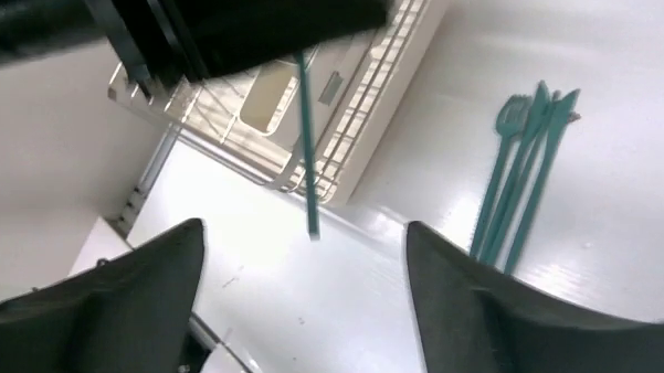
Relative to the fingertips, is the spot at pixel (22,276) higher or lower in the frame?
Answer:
lower
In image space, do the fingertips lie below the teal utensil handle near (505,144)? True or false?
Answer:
true
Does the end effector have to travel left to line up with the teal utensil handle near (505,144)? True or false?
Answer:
false
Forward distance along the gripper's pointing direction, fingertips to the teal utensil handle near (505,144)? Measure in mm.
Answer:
202 millimetres
